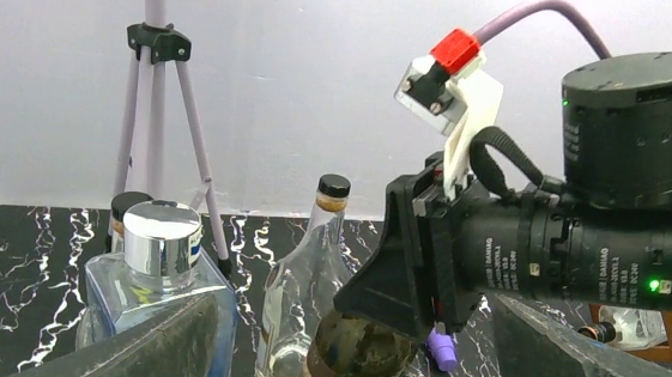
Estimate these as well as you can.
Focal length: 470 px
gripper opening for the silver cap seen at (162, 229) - 0.032 meters
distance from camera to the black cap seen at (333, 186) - 0.412 meters
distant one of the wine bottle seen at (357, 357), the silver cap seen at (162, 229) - The wine bottle
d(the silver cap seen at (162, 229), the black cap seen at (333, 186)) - 0.215 meters
